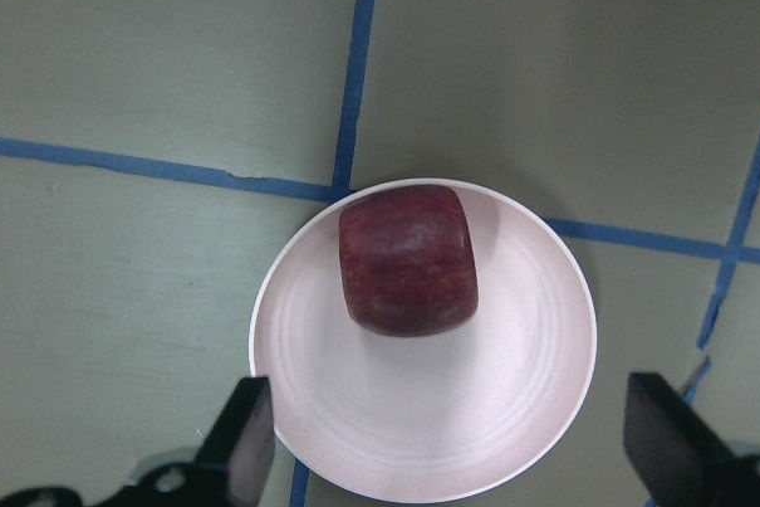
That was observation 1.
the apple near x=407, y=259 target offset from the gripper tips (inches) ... 0 left, then 0 up, then 4 forward
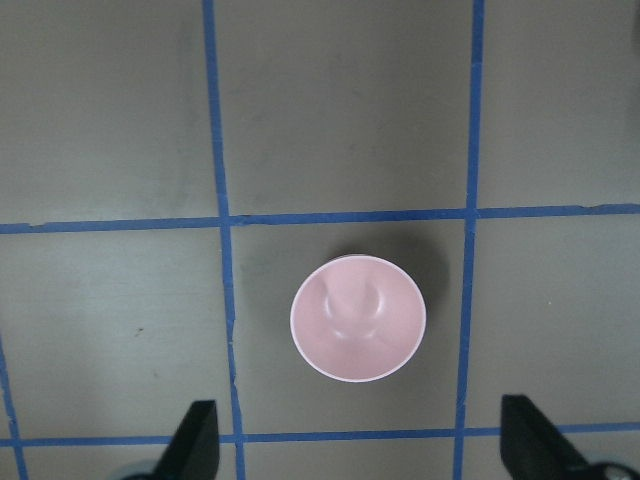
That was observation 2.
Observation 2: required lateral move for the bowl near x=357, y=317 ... right
